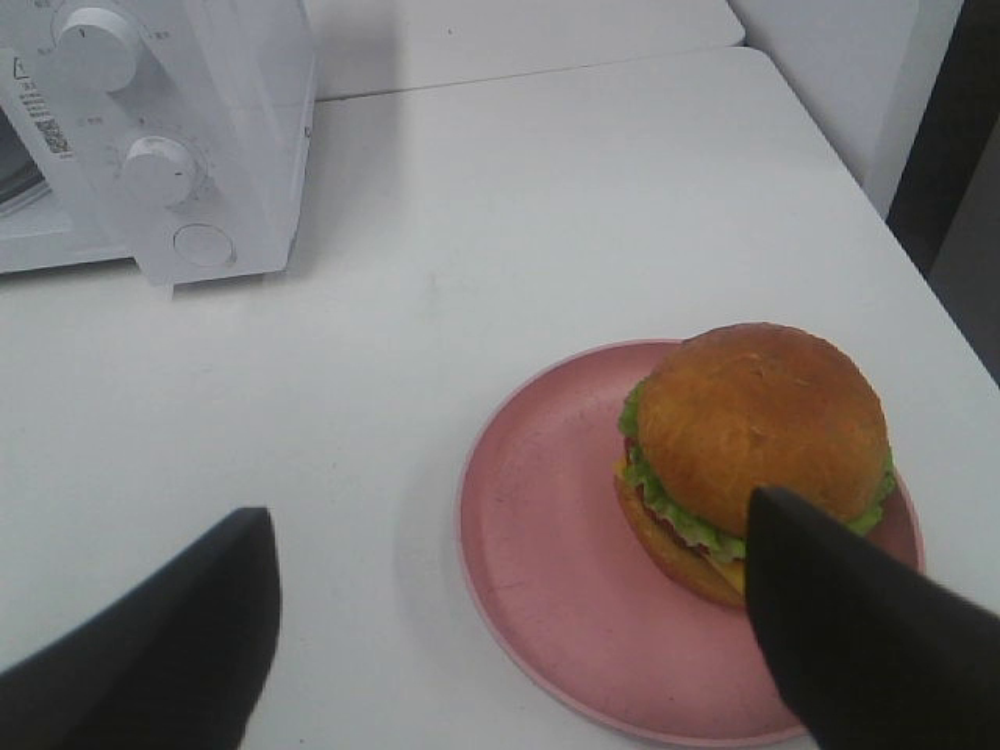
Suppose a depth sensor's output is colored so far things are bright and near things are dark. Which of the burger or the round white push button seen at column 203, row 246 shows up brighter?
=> the round white push button
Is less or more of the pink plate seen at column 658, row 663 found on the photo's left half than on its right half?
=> less
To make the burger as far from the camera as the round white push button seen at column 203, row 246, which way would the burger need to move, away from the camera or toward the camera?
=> away from the camera
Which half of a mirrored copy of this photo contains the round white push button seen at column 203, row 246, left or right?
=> right
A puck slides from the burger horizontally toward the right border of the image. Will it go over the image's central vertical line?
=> no
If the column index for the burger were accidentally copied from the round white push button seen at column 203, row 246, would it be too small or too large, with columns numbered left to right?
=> too small
